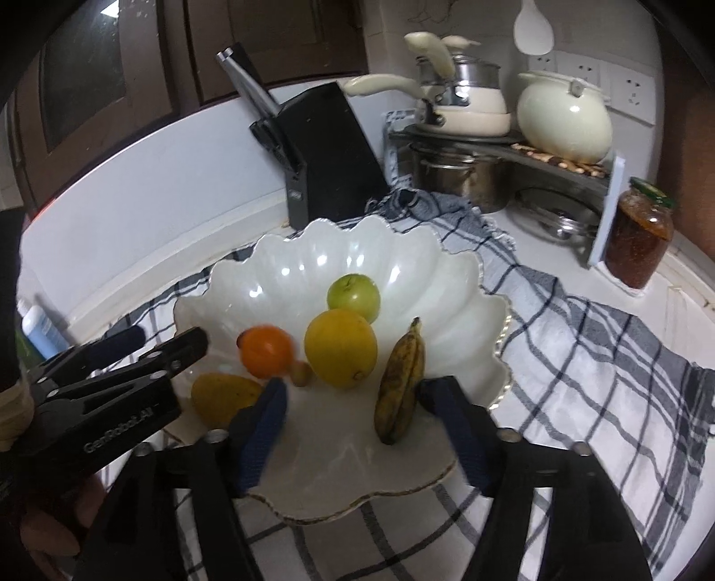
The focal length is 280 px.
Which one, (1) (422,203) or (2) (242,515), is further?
(1) (422,203)

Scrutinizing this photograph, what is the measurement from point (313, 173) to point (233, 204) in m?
0.169

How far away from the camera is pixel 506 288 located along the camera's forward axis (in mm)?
271

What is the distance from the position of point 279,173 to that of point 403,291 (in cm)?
32.8

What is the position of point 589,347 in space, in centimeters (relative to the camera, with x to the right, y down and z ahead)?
(23.0, 4.1, 20.7)

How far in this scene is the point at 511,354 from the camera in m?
0.219

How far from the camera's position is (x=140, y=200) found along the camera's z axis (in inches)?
12.15

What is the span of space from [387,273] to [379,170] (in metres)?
0.220

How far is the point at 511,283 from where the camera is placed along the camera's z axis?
10.75 inches

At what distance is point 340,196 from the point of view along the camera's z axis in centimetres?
39.2

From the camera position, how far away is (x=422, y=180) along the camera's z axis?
0.435 m

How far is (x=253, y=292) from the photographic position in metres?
0.285

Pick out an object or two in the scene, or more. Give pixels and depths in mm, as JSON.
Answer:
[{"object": "small brown fruit", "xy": [300, 373], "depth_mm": 221}, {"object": "banana", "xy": [401, 385], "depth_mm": 181}]

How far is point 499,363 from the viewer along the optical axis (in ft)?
0.491

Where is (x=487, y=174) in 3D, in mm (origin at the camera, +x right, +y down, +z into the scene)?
(202, -213, 374)

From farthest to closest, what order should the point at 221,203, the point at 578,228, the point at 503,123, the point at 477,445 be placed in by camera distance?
the point at 221,203 > the point at 503,123 > the point at 578,228 > the point at 477,445

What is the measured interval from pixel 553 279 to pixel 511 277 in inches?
2.07

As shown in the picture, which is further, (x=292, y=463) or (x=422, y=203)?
(x=422, y=203)
